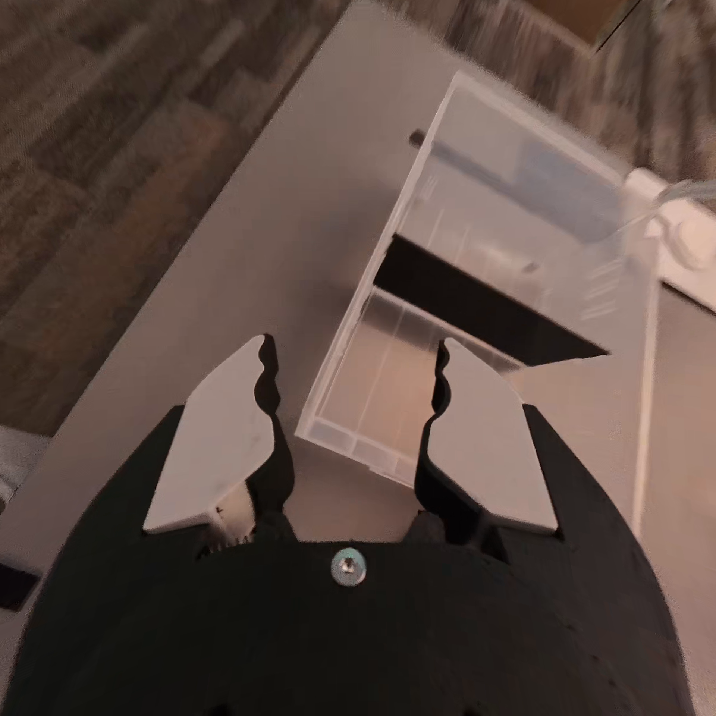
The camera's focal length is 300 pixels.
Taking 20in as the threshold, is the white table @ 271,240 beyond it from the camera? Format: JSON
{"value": false}

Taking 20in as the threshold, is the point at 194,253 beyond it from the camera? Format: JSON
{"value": false}

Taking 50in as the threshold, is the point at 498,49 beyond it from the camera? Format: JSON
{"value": true}

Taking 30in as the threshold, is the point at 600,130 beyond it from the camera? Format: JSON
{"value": true}

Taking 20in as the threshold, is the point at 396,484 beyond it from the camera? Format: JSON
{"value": false}

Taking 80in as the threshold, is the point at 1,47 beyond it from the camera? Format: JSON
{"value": false}

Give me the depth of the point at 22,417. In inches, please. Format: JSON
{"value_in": 30.4}

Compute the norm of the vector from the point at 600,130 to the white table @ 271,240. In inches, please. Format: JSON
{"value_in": 93.1}

